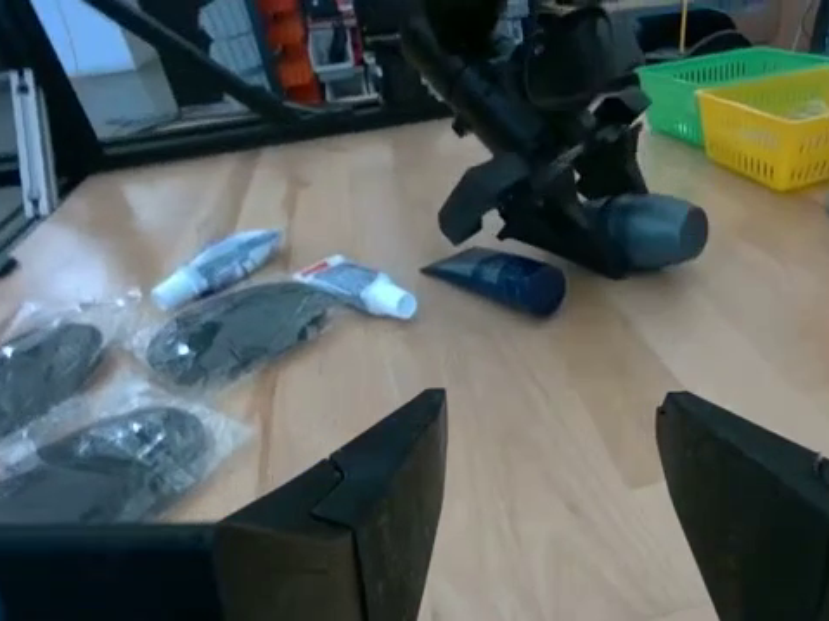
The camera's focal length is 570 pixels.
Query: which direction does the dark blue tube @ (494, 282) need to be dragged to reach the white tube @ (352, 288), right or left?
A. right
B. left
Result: B. left
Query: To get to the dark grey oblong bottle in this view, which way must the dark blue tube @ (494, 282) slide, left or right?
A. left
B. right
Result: B. right
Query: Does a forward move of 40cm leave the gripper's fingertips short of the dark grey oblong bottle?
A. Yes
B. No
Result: B. No
